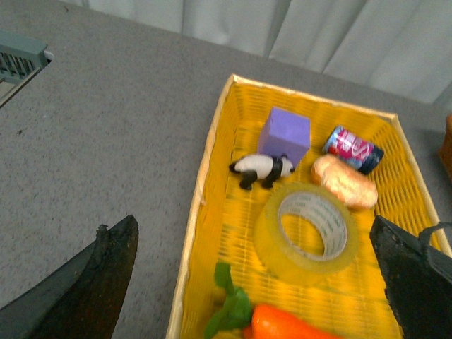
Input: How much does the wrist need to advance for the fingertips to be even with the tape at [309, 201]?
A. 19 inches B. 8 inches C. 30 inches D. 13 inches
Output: B. 8 inches
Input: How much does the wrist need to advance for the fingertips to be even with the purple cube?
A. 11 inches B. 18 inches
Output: A. 11 inches
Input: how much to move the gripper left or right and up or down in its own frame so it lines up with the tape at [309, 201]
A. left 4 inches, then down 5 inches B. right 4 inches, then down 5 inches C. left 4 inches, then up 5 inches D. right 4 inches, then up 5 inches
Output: B. right 4 inches, then down 5 inches
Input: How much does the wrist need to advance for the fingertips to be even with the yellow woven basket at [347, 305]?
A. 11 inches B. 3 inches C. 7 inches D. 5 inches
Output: D. 5 inches
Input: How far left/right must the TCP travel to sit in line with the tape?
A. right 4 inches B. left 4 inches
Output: A. right 4 inches
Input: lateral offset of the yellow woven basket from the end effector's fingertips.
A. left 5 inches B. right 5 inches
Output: B. right 5 inches
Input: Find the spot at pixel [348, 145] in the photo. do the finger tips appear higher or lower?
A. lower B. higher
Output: A. lower
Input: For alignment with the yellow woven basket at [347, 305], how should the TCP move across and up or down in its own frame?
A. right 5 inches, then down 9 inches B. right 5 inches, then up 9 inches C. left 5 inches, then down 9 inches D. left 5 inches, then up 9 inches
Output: A. right 5 inches, then down 9 inches
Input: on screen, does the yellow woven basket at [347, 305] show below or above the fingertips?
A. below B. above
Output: A. below
